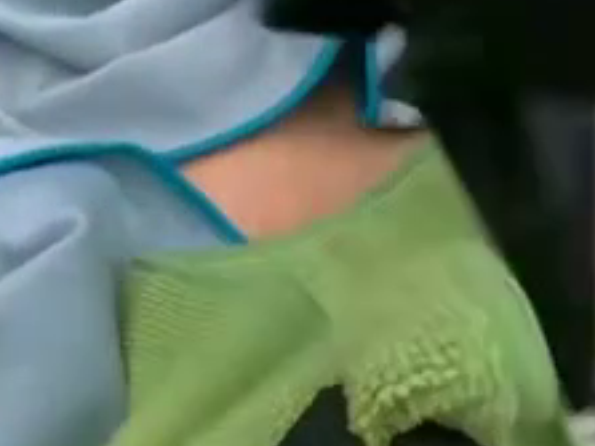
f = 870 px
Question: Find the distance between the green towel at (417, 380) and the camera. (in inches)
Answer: ~3.7 in

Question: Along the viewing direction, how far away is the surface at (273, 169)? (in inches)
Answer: ~12.6 in

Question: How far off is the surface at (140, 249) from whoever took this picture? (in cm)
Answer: ~24.9 cm

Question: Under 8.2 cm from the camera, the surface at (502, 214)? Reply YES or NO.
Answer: NO

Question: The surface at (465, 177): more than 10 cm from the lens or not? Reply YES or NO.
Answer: YES

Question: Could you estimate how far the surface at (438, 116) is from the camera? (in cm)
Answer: ~18.5 cm

